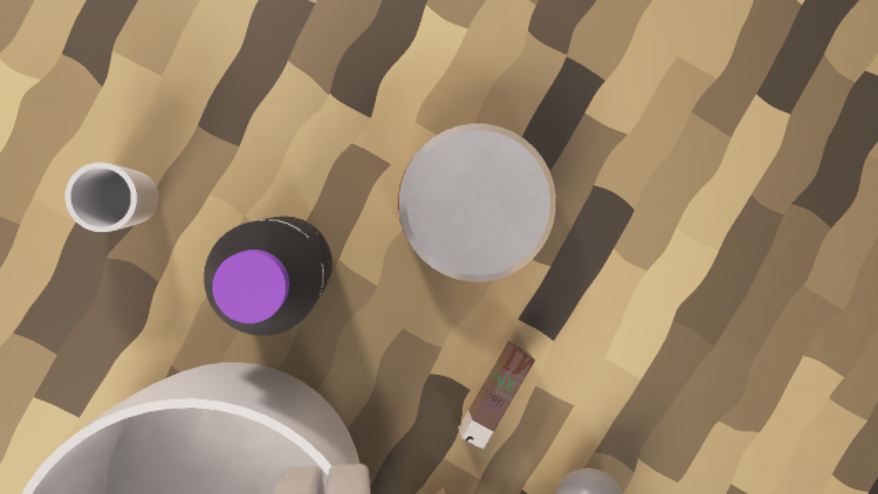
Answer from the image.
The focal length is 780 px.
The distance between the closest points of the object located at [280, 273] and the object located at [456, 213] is 4.3cm.
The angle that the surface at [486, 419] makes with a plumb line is 90°.
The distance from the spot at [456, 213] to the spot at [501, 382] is 9.9cm.
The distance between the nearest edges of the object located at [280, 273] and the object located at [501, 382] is 10.8cm.
